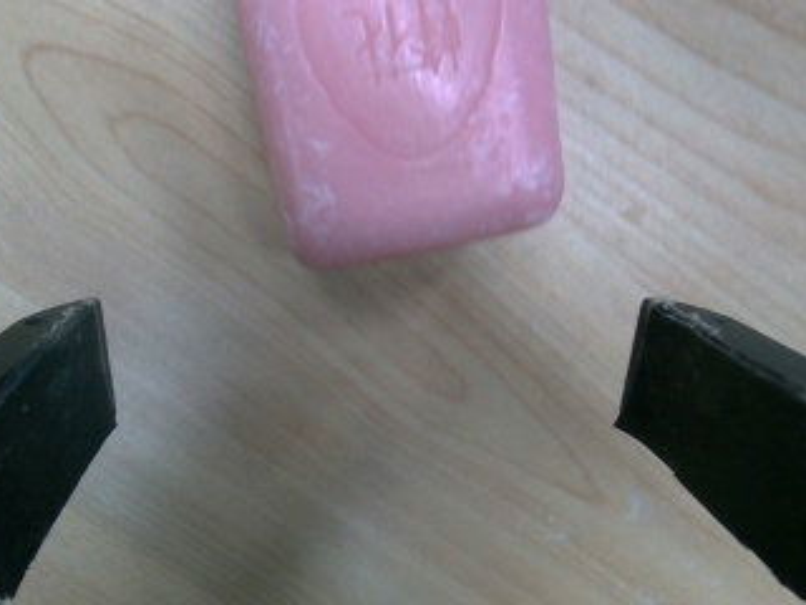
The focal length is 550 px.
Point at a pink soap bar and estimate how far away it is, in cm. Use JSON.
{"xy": [406, 94], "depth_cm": 8.8}
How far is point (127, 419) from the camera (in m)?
0.134
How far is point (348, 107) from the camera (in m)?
0.088
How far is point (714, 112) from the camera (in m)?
0.118
